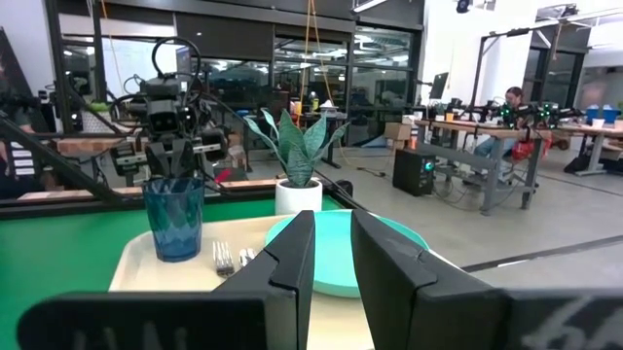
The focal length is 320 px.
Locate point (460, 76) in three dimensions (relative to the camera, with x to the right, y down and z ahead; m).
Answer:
(1.908, -1.232, 3.991)

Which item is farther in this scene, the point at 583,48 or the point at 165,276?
the point at 583,48

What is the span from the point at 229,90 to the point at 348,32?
6.808 ft

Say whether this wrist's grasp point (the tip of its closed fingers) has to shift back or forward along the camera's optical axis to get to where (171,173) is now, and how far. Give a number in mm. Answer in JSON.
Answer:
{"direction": "forward", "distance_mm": 378}

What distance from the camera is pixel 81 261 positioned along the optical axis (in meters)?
0.483

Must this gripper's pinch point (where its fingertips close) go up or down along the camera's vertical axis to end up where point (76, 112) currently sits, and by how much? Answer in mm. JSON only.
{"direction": "up", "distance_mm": 371}

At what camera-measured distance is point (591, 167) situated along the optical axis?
4534 mm

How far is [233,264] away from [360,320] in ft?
0.715

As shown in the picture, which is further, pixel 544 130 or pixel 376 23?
pixel 376 23

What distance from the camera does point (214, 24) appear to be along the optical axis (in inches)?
167.82

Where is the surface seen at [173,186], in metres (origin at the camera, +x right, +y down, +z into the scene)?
(-0.212, 0.019, 0.493)

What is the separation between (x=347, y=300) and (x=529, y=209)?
3730mm

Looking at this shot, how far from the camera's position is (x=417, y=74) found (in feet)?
18.259

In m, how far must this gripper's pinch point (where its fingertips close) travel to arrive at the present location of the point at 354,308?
0.314

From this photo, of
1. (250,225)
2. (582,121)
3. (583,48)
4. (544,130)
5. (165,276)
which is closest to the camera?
(165,276)

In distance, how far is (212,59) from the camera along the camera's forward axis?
4345 mm

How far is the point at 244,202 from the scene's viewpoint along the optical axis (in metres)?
0.773

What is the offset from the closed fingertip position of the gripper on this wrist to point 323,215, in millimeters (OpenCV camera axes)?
(16, 61, 499)

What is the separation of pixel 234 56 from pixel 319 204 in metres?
4.255

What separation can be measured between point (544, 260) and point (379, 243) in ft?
9.293

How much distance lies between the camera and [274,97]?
173.83 inches

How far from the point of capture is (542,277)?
6.706ft

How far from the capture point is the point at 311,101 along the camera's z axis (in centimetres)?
460.0

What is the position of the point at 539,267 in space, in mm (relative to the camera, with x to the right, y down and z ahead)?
(1585, 650, 2167)

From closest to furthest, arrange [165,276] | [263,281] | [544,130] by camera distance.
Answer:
[263,281] < [165,276] < [544,130]

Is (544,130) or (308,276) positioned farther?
(544,130)

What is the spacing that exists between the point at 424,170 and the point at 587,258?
5.283 feet
